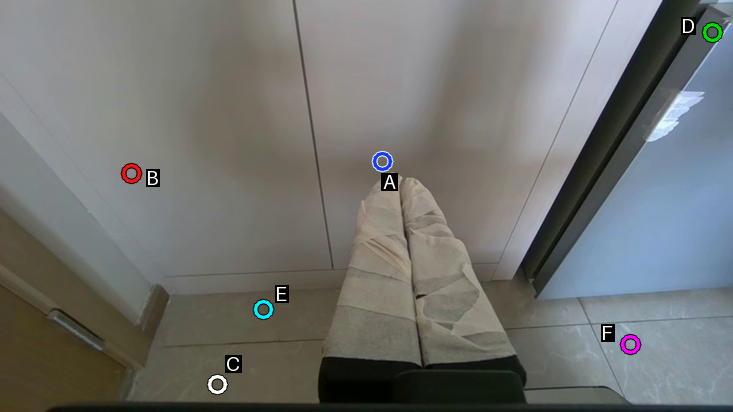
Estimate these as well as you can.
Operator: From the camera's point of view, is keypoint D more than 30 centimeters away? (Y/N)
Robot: Y
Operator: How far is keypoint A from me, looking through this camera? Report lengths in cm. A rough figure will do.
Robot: 75 centimeters
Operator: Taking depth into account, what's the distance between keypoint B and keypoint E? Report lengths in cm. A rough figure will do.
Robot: 52 centimeters
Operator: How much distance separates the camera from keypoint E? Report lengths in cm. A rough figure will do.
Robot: 107 centimeters
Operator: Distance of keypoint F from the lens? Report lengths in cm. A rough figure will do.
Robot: 100 centimeters
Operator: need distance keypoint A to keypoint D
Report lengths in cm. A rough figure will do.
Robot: 52 centimeters
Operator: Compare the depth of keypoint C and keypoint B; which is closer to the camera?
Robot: keypoint B
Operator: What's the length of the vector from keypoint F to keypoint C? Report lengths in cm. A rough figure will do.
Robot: 108 centimeters
